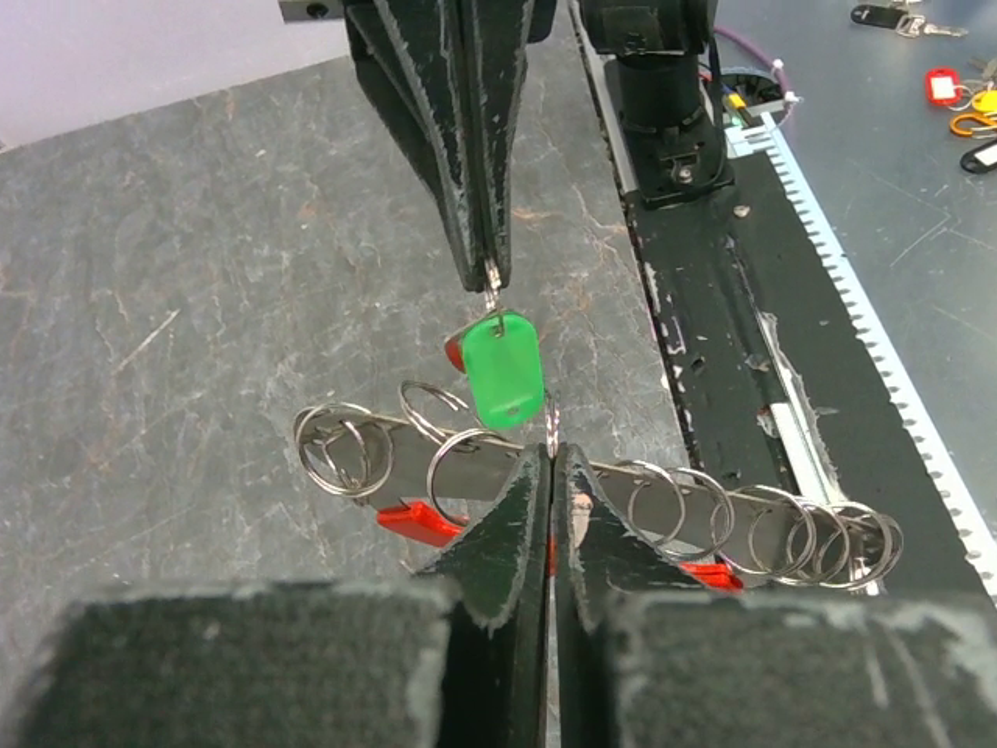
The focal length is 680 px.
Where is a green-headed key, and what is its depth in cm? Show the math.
Pixel: (499, 343)
Endpoints: (470, 378), (539, 361)
Size in pixels = √((539 - 470)² + (378 - 361)²) = 71 px
Physical size ≈ 2.0 cm
Depth = focal length × physical size / size in pixels = 680 × 2.0 / 71 = 19.2 cm
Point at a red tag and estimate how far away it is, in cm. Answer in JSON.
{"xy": [943, 78], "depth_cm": 51.3}
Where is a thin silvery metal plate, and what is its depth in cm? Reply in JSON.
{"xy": [985, 553], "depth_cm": 32.1}
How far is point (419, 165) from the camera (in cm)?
19.0
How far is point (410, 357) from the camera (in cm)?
46.6
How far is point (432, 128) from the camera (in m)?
0.158
